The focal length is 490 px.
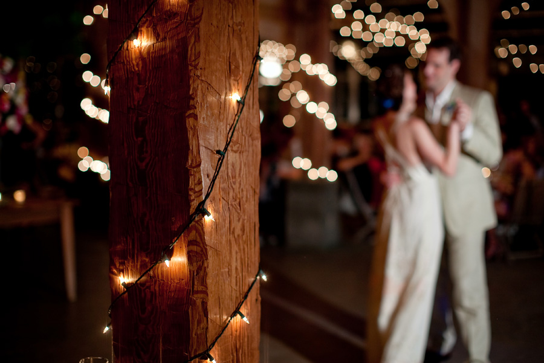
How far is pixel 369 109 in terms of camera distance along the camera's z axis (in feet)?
48.0

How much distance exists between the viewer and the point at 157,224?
1705 millimetres

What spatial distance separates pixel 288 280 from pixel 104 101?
445 centimetres

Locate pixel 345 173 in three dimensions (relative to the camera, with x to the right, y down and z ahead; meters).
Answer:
(1.03, -0.11, 6.87)

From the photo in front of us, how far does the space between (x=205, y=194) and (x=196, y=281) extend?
0.95 feet

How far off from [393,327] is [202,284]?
4.73ft

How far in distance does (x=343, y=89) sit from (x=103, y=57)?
29.0ft

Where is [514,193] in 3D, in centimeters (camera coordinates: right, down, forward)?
(281, 14, 566)

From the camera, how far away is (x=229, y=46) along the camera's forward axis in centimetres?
162

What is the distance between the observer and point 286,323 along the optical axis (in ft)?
11.7

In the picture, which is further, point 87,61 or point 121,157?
point 87,61

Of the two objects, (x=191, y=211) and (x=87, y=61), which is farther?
(x=87, y=61)

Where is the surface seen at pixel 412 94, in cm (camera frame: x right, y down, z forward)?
(77, -47, 266)

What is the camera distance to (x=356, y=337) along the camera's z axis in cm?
333

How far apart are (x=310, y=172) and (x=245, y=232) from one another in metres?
4.35

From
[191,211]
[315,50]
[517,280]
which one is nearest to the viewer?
[191,211]

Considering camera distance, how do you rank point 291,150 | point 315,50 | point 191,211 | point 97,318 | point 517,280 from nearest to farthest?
point 191,211 → point 97,318 → point 517,280 → point 315,50 → point 291,150

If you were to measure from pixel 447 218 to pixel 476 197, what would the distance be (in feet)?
0.65

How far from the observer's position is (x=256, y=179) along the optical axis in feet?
5.82

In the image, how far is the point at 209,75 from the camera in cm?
155

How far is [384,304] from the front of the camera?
271 centimetres

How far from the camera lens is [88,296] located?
13.5ft

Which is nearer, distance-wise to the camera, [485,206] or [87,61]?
[485,206]
